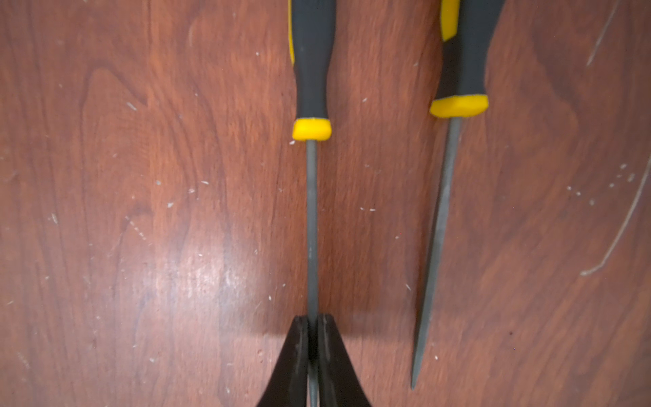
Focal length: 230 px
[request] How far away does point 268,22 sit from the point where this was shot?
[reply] The depth is 78 mm.
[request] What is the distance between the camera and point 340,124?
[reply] Point 340,124 sits about 84 mm away.
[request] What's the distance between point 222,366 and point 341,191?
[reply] Just about 93 mm.
